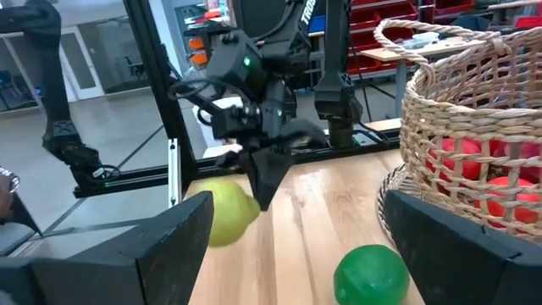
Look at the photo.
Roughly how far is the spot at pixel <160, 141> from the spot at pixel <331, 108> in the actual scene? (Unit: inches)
126.0
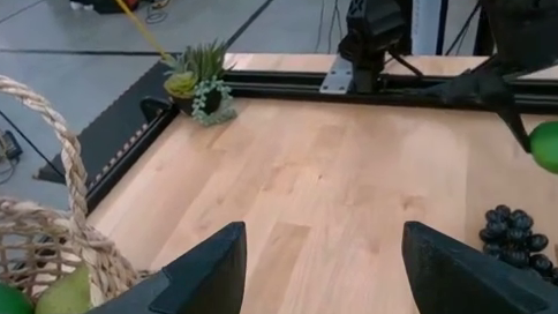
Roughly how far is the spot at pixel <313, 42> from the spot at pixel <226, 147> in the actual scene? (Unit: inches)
95.3
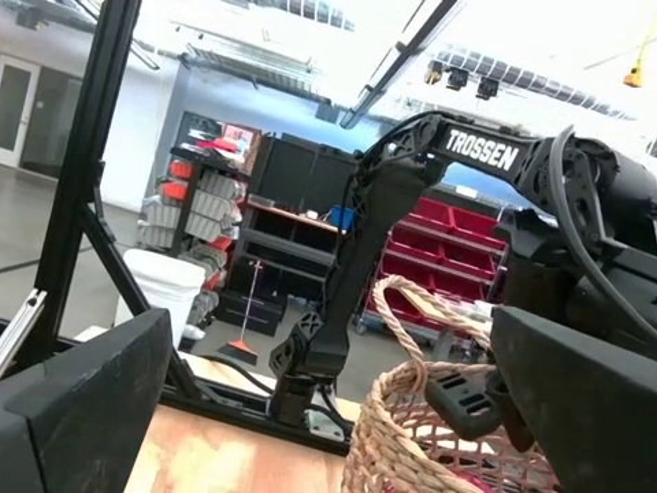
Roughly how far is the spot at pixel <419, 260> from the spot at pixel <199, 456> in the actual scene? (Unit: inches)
150.1
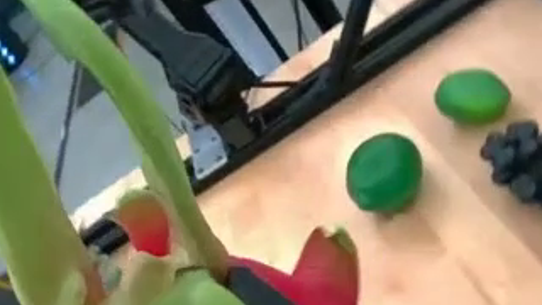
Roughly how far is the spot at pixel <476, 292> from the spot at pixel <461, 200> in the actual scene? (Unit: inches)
3.8
